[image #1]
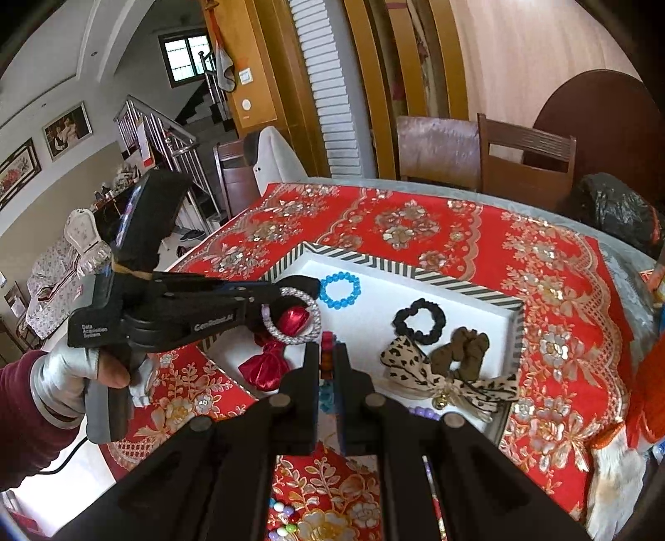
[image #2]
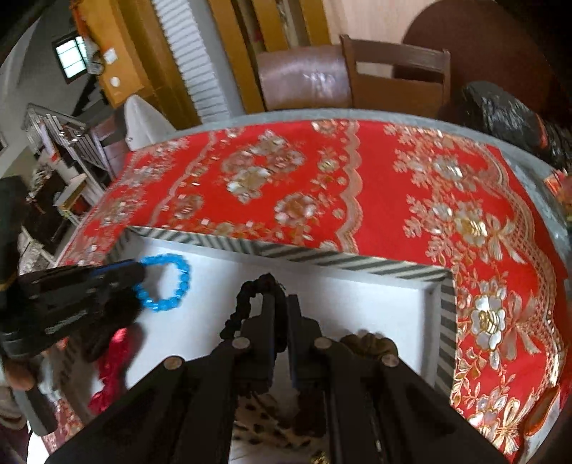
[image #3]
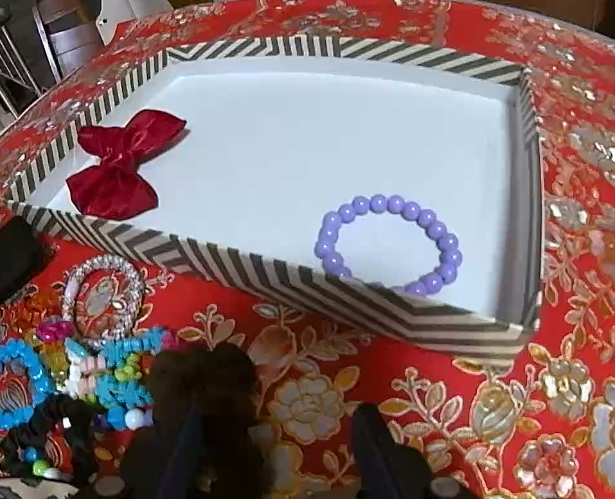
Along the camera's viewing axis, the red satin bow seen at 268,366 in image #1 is two hundred sixty millimetres out.
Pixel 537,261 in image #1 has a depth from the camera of three hundred eight millimetres.
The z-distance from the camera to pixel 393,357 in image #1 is two hundred thirty-one millimetres.
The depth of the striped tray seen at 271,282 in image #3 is one hundred sixty-one millimetres.
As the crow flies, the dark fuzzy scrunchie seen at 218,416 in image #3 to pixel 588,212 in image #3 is two hundred twenty-nine millimetres.
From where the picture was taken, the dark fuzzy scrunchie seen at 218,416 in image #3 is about one hundred twenty-seven millimetres away.
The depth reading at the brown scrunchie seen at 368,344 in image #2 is one hundred twenty millimetres.
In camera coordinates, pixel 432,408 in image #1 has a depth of two hundred six millimetres.
